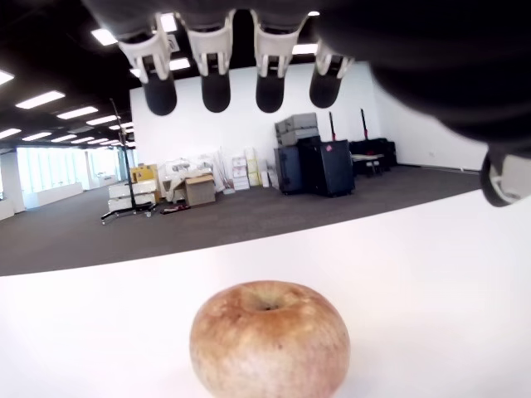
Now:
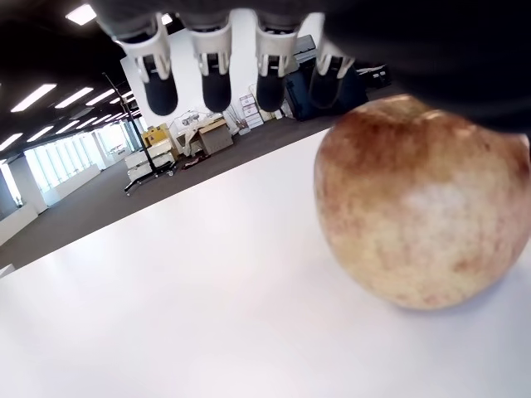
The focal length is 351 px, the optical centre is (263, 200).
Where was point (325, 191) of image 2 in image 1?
[191, 337]
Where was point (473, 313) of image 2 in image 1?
out of view
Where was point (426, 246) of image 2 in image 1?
[229, 385]
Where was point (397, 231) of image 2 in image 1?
[216, 373]
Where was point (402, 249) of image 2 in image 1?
[218, 383]
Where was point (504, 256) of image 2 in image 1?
out of view
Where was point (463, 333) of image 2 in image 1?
out of view
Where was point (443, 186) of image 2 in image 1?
[241, 361]
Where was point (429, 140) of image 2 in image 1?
[243, 335]
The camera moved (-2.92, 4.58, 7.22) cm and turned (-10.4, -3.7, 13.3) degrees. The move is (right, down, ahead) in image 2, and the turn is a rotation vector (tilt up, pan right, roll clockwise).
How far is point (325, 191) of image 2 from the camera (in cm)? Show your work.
Match in image 1: (191, 337)
Lens distortion: too large to triangulate
Depth by eye ≈ 9.7 cm
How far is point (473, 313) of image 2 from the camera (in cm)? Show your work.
Match in image 1: out of view, so can't triangulate
Depth by eye ≈ 9.7 cm
